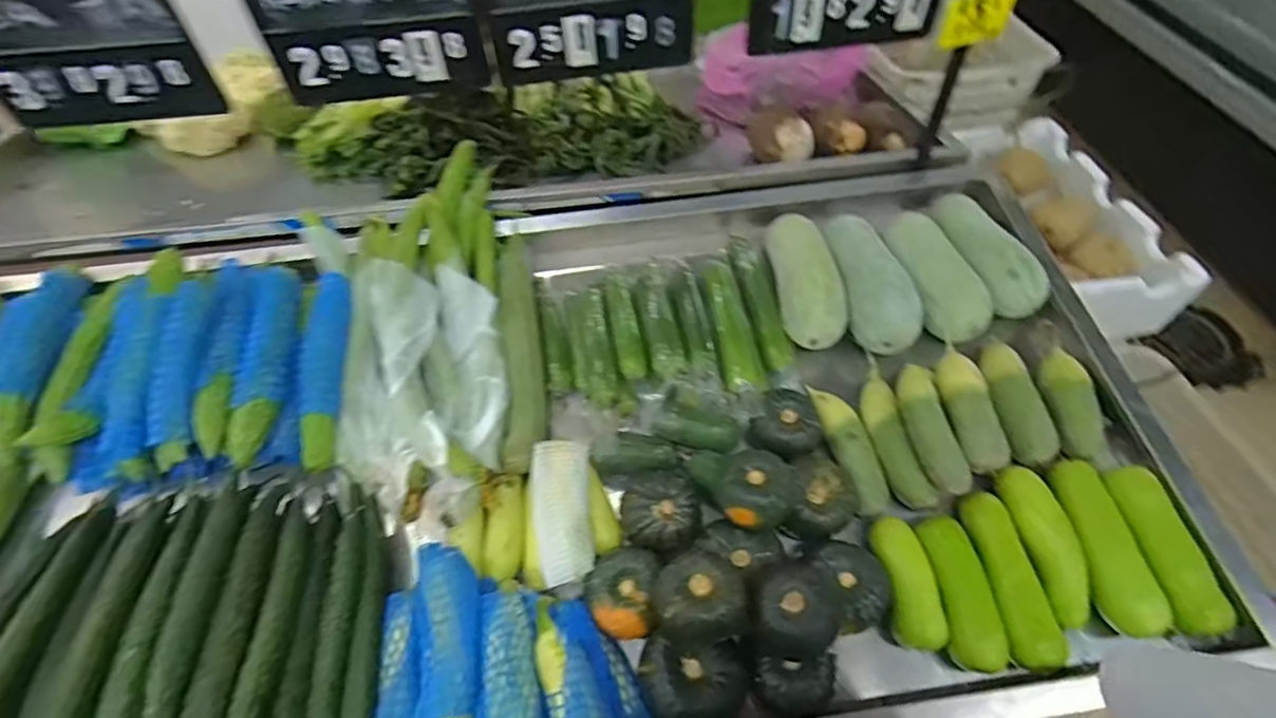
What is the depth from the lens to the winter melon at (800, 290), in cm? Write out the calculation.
Edges: (791, 212), (825, 349)
Physical size parallel to the image plane ~ 23.1 cm
Size in the image = sqrt((825 - 791)**2 + (349 - 212)**2) = 141 px
Focal length ~ 600 px
Depth = focal length * physical size / size in the image = 600 * 23.1 / 141 = 98.3 cm
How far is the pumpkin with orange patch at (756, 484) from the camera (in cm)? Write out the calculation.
Edges: (713, 491), (800, 491)
Physical size parallel to the image plane ~ 11.3 cm
Size in the image = 800 - 713 = 87 px
Depth = focal length * physical size / size in the image = 600 * 11.3 / 87 = 77.9 cm
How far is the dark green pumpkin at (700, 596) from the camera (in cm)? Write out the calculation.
Edges: (697, 547), (697, 645)
Physical size parallel to the image plane ~ 11.6 cm
Size in the image = 645 - 547 = 98 px
Depth = focal length * physical size / size in the image = 600 * 11.6 / 98 = 71.0 cm
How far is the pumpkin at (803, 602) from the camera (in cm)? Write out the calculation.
Edges: (792, 558), (793, 658)
Physical size parallel to the image plane ~ 11.7 cm
Size in the image = sqrt((793 - 792)**2 + (658 - 558)**2) = 100 px
Depth = focal length * physical size / size in the image = 600 * 11.7 / 100 = 70.2 cm
